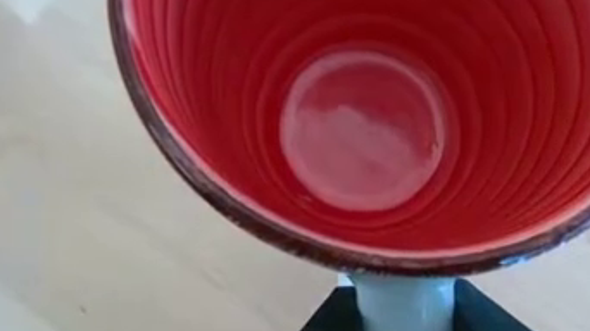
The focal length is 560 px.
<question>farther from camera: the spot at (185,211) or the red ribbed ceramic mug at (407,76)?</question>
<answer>The spot at (185,211)</answer>
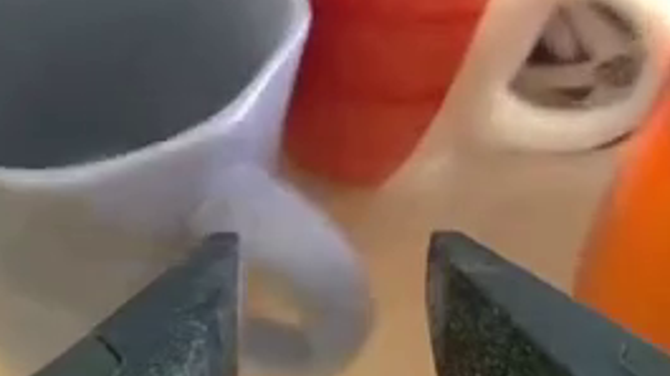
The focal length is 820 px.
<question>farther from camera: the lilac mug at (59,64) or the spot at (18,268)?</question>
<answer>The lilac mug at (59,64)</answer>
